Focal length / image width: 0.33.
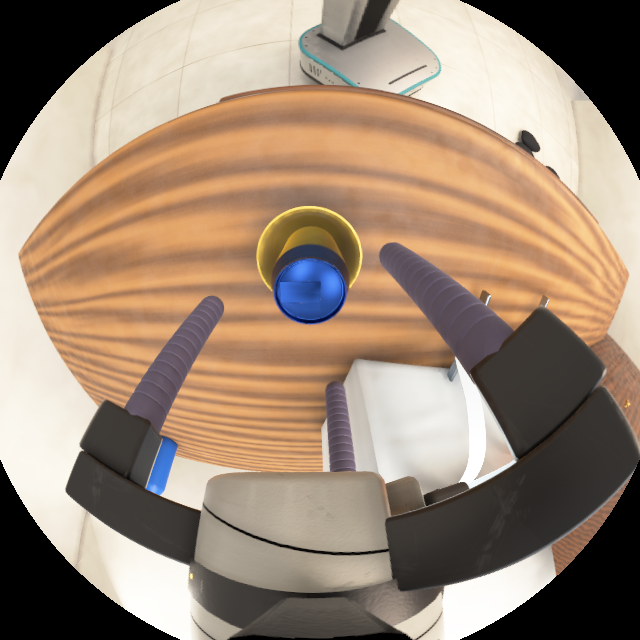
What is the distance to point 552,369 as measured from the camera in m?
0.02

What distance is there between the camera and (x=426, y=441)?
211 millimetres

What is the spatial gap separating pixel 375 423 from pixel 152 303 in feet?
1.14

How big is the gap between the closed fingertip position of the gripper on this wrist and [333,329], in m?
0.14

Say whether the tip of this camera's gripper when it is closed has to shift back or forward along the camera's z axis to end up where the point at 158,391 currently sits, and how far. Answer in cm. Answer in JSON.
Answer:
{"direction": "back", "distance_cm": 8.1}

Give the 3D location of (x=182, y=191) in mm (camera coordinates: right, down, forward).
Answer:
(-155, -145, 170)

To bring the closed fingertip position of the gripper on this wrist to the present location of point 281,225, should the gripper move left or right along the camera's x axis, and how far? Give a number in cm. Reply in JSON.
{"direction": "left", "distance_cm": 3.0}

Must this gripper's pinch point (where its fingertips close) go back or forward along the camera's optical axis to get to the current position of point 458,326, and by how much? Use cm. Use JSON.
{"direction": "back", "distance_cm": 9.5}

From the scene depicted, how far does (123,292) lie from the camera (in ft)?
0.75

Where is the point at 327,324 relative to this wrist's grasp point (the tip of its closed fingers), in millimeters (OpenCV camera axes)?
(15, 5, 135)

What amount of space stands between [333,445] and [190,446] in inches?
28.27

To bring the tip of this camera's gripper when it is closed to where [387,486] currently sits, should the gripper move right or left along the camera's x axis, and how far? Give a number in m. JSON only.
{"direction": "right", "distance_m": 0.026}

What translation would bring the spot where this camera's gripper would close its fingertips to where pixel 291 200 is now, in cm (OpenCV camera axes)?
(-2.4, -12.3, 4.9)

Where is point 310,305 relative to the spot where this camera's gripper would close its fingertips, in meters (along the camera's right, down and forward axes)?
(0.000, -0.010, -0.012)

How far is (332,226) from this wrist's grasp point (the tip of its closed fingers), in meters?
0.11

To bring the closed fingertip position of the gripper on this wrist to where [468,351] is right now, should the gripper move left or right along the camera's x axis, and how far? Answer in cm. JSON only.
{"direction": "right", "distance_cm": 4.1}

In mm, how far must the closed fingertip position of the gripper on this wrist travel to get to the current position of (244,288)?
139

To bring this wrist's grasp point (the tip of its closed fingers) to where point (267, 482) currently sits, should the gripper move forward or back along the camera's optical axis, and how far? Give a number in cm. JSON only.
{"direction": "back", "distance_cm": 10.9}

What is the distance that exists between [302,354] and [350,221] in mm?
192

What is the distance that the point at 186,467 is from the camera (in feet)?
2.66
